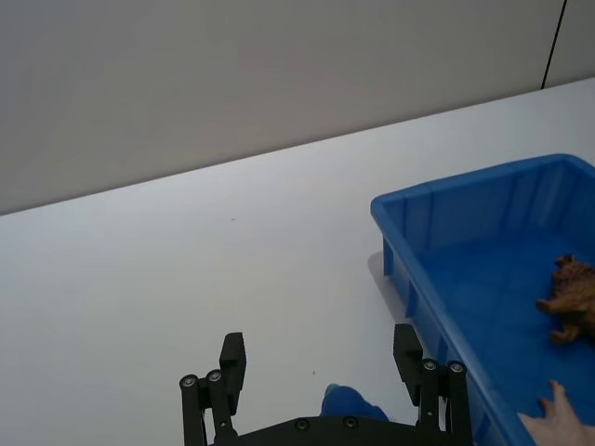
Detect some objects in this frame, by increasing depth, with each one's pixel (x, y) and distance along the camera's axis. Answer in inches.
1. brown animal toy: [573, 295], 9.4 in
2. blue plastic bin: [469, 257], 12.3 in

